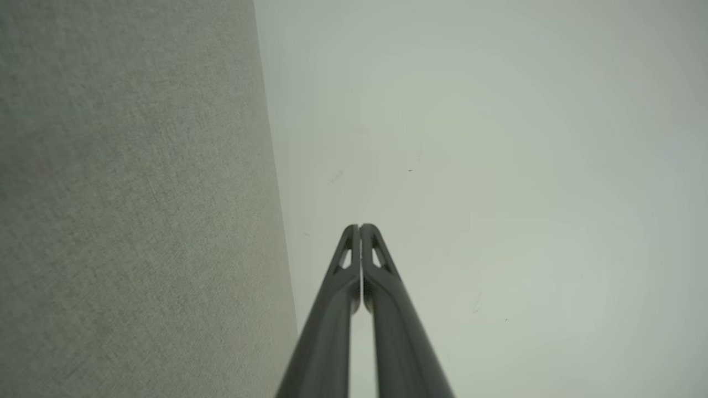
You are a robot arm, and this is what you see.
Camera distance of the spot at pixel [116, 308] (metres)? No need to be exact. 0.12m
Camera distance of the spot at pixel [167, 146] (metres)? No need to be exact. 0.15m
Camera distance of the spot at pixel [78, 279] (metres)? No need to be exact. 0.10m
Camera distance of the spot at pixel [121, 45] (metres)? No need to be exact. 0.12m
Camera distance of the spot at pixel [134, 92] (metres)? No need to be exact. 0.13m
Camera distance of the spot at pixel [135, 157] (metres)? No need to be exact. 0.13m
